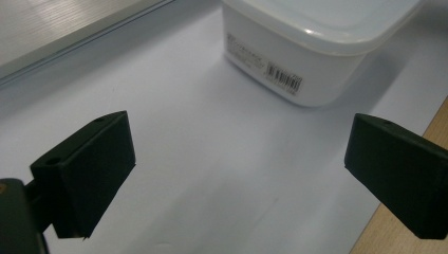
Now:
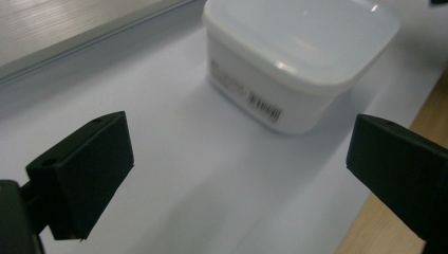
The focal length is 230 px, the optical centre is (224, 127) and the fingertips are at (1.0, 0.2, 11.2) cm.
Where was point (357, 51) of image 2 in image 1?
[385, 8]
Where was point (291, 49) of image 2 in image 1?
[310, 10]
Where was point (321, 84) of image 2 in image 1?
[345, 42]
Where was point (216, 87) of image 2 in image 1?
[233, 63]
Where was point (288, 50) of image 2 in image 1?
[307, 13]
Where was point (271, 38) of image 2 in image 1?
[288, 1]
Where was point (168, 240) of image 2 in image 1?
[181, 223]
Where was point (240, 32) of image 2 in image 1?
out of view
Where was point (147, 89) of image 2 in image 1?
[161, 73]
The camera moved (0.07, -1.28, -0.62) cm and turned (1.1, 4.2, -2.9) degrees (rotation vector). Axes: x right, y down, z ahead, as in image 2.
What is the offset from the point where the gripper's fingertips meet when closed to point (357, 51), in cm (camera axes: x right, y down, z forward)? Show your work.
Same point in image 1: (385, 8)
Lens distortion: small
With the camera's turn undone = (385, 8) rotated by (-1.1, -4.2, 2.9) degrees = (365, 26)
Parallax in y = 26 − 51 = -25 px
Pixels from centre = 26 − 127 = -101 px
Depth = (focal length × move down − pixels from centre × move ahead) ÷ parallax = (230 × (-1.28) − (-101) × (-0.62)) ÷ (-25) = (-294.4 − 62.62) ÷ (-25) = -357.02 ÷ (-25) = 14.3 cm
Right of the camera ≈ 8.4 cm
Down from the camera ≈ -4.8 cm
From the fingertips = (right, down, depth) − fingertips = (8.4, -4.8, 14.3) − (1.0, 0.2, 11.2) = (7.4, -5.0, 3.1) cm
Would closing now pinch that exact spot? no
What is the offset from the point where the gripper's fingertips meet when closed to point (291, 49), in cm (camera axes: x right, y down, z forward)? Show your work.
Same point in image 1: (310, 10)
Lens distortion: small
With the camera's turn undone = (310, 10) rotated by (-1.1, -4.2, 2.9) degrees = (296, 22)
Parallax in y = 22 − 49 = -27 px
Pixels from centre = 22 − 127 = -105 px
Depth = (focal length × move down − pixels from centre × move ahead) ÷ parallax = (230 × (-1.28) − (-105) × (-0.62)) ÷ (-27) = (-294.4 − 65.1) ÷ (-27) = -359.5 ÷ (-27) = 13.3 cm
Right of the camera = (x − centre x) × depth ÷ focal length = (291 − 224) × 13.3 ÷ 230 = 3.9 cm
Down from the camera = (y − centre y) × depth ÷ focal length = (49 − 127) × 13.3 ÷ 230 = -4.5 cm
From the fingertips = (right, down, depth) − fingertips = (3.9, -4.5, 13.3) − (1.0, 0.2, 11.2) = (2.9, -4.7, 2.1) cm
Would closing now pinch that exact spot? no
